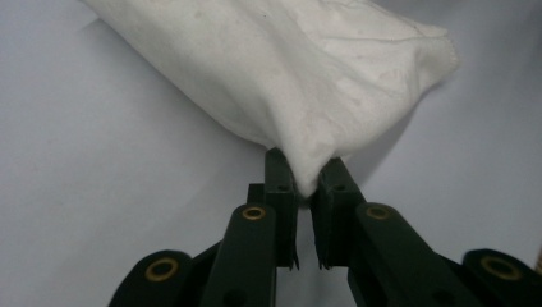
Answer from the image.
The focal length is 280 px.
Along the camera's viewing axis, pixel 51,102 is 6in out.
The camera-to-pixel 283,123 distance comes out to 3in.
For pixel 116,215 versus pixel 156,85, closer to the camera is pixel 116,215.
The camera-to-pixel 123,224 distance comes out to 5in.
